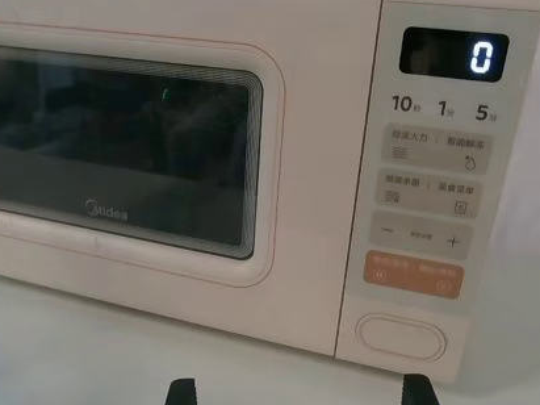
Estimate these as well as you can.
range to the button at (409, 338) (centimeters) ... 33.1
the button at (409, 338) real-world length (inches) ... 2.2
